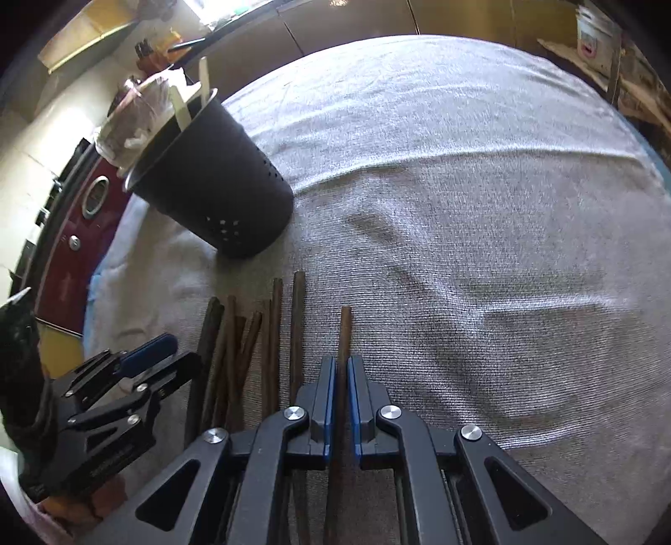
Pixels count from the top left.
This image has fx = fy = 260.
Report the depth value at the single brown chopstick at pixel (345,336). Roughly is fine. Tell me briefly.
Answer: The single brown chopstick at pixel (345,336) sits about 5 inches away.
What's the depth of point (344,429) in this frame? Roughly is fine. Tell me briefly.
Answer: Looks like 5 inches.
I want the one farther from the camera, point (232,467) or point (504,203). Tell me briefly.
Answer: Probably point (504,203).
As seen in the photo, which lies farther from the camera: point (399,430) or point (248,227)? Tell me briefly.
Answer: point (248,227)
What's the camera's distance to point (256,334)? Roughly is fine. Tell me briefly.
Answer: The depth is 6 inches.
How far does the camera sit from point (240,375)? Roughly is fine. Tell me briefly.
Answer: About 6 inches.
